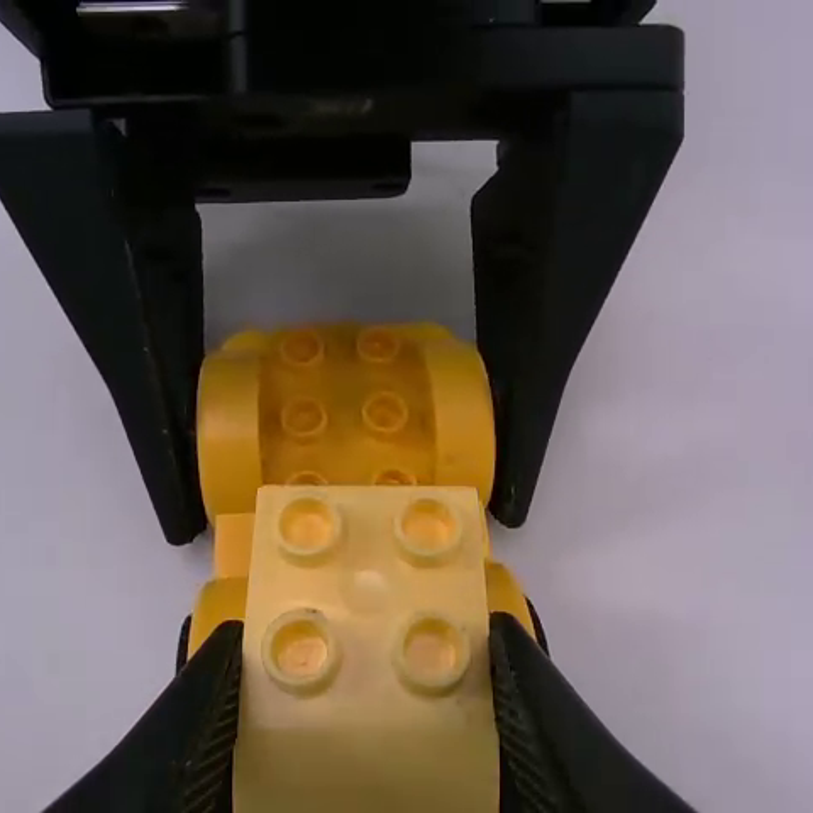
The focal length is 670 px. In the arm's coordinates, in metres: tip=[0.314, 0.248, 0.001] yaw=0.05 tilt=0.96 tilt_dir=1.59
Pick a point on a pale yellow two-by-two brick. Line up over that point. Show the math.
Pale yellow two-by-two brick: pixel (368, 576)
Spot straight below the gripper: (364, 657)
Offset right in the picture ~ 0.000 m
Offset up in the picture ~ 0.008 m
Picture right, in the arm's axes = (cos(yaw), sin(yaw)) = (cos(0.05), sin(0.05)) = (0.999, 0.050)
Picture up, in the arm's axes = (-sin(yaw), cos(yaw)) = (-0.050, 0.999)
Move = offset right * picture right + offset up * picture up = 0.000 * (0.999, 0.050) + 0.008 * (-0.050, 0.999) = (0.000, 0.008) m
Target = tip + move = (0.314, 0.248) + (0.000, 0.008) = (0.314, 0.256) m
Distance to move = sqrt(0.000**2 + 0.008**2) = 0.008 m
Already lined up (within 0.02 m)? 0.008 < 0.02, so yes
